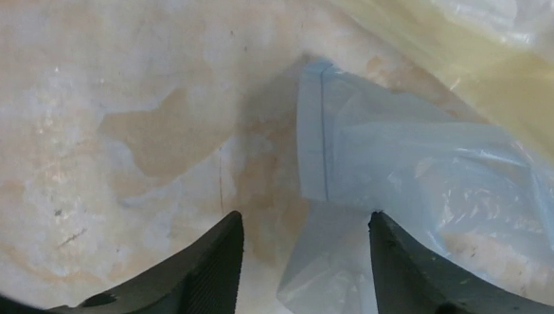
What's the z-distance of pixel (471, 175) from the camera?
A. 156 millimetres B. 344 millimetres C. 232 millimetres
A. 156 millimetres
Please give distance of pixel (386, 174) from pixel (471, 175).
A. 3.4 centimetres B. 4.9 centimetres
A. 3.4 centimetres
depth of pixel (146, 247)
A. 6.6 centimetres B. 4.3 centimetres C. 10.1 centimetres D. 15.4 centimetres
D. 15.4 centimetres
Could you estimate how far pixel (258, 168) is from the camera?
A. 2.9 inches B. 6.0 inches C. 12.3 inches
B. 6.0 inches
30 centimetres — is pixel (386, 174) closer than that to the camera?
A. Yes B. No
A. Yes
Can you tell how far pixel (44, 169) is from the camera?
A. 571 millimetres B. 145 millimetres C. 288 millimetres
B. 145 millimetres
